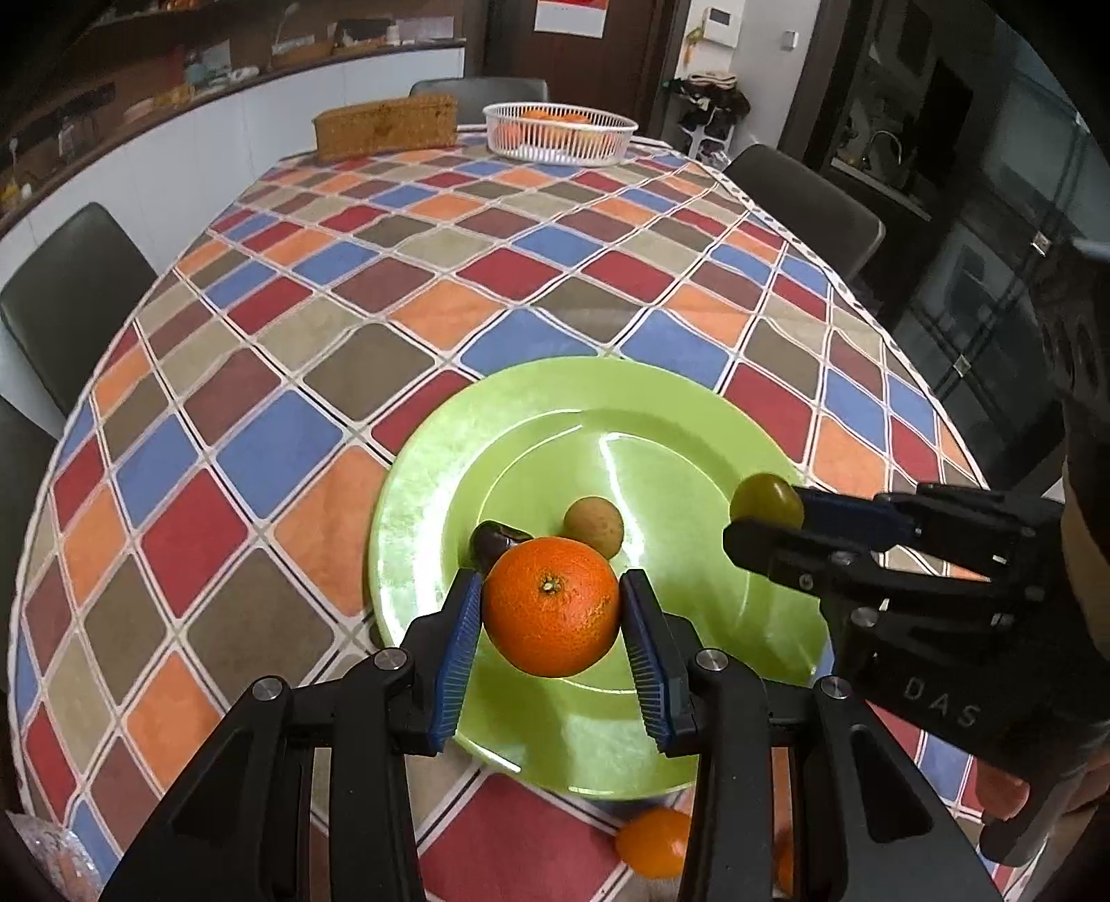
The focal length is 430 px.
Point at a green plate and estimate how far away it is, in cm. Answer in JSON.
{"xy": [545, 434], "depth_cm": 22.1}
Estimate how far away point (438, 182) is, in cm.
45.1
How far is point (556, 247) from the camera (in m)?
0.358
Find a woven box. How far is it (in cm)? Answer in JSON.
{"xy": [406, 123], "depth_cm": 51.4}
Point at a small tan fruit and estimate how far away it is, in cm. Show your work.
Location: (591, 521)
Endpoints: (568, 509), (623, 537)
Size in the image = sqrt((623 - 568)^2 + (537 - 509)^2) = 62 px
Actual size: about 2.6 cm
Depth = focal length * actual size / size in the image = 430 * 2.6 / 62 = 18.0 cm
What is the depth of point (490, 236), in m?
0.360
